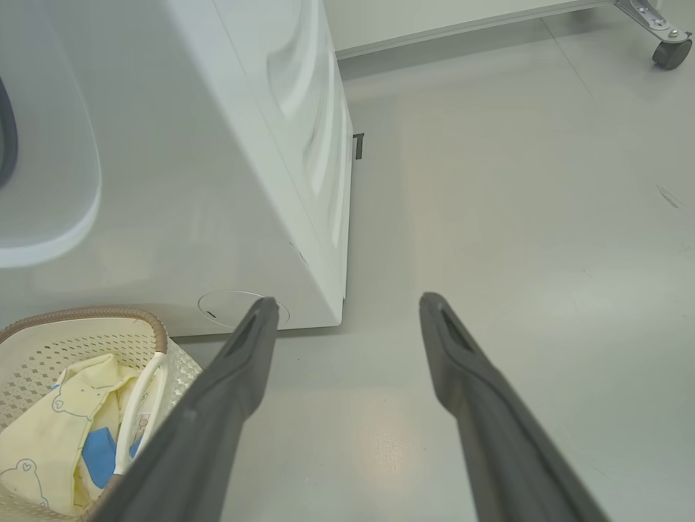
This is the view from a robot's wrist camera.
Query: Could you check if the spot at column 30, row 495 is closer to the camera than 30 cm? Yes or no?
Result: no
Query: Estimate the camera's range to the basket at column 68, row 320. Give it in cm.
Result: About 44.5 cm.
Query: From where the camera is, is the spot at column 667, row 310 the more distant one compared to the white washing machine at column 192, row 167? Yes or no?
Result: yes
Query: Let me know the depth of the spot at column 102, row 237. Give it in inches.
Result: Somewhere near 12.7 in.
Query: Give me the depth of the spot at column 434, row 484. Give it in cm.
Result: The camera is 36.1 cm from the spot at column 434, row 484.
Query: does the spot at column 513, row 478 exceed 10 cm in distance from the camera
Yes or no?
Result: no
